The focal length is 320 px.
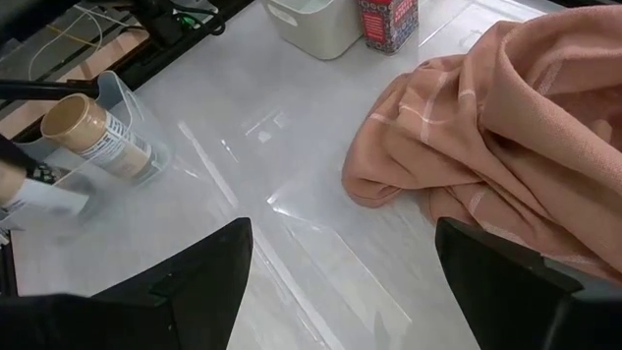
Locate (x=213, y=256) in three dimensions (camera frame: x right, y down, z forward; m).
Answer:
(-0.023, 0.019, 0.076)

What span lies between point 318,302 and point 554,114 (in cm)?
23.3

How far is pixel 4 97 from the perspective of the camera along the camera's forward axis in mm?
428

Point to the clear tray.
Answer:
[120, 91]

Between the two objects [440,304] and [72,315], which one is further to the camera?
[440,304]

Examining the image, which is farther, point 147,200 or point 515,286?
point 147,200

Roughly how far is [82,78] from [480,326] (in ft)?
2.395

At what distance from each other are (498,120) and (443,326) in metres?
0.168

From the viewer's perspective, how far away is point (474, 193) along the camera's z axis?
25.8 cm

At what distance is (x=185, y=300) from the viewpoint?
64 mm

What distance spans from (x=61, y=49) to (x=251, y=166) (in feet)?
9.906

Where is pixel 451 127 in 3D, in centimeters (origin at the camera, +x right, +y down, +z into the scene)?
(11.8, -4.0, 26.6)

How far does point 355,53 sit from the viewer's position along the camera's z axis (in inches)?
16.63

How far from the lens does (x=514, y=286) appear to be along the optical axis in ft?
0.226

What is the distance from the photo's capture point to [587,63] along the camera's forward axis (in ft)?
0.630

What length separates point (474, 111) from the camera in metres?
0.260

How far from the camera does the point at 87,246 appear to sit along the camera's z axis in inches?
15.96

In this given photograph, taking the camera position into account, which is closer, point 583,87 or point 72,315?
point 72,315
